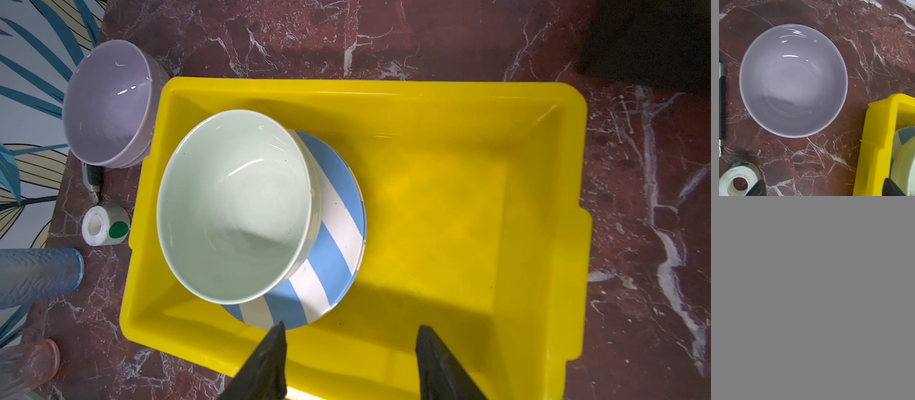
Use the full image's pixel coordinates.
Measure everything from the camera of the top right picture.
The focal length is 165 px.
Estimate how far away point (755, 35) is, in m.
0.30
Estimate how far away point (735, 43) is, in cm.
28.9
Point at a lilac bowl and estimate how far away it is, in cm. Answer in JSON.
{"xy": [792, 81], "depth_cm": 30.1}
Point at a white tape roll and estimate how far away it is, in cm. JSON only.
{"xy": [736, 185], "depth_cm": 25.5}
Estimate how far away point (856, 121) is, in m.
0.33
